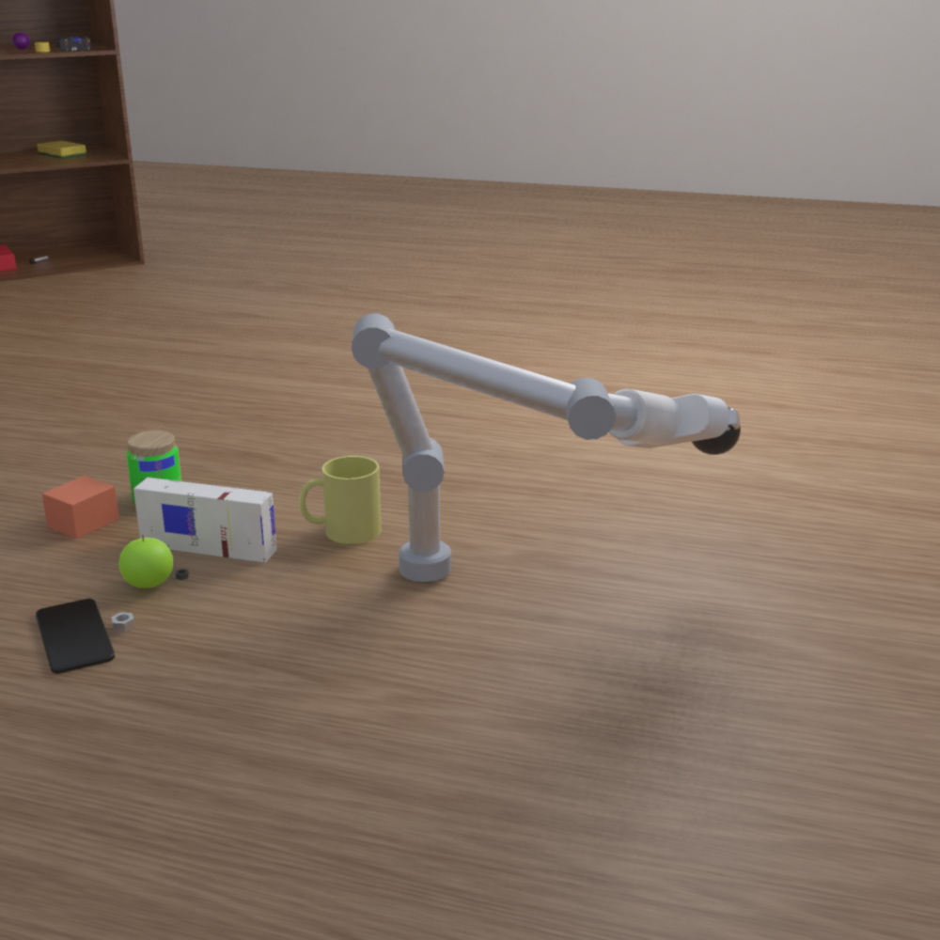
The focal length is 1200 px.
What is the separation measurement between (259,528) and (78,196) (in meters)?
1.988

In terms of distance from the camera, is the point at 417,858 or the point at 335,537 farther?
the point at 335,537

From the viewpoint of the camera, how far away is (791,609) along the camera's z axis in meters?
1.553

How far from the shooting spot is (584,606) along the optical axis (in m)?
1.561

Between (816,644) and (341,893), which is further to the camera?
(816,644)

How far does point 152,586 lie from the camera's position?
159.3 cm

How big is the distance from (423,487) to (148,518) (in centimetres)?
41.8

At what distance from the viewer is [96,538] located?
1.741 m

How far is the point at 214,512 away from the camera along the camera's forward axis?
1.660 metres

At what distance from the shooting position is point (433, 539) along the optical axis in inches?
63.35

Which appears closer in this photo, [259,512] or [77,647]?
[77,647]

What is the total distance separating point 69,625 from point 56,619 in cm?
2.4

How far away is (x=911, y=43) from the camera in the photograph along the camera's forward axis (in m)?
3.636

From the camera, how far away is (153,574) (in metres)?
1.579

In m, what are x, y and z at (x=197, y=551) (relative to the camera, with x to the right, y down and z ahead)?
(-0.386, 0.115, 1.694)

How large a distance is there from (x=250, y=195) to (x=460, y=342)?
170.3 centimetres

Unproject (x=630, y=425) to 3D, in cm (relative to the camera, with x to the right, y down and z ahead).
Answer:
(19.0, -5.3, 141.4)

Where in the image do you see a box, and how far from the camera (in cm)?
(207, 519), 166.8 cm
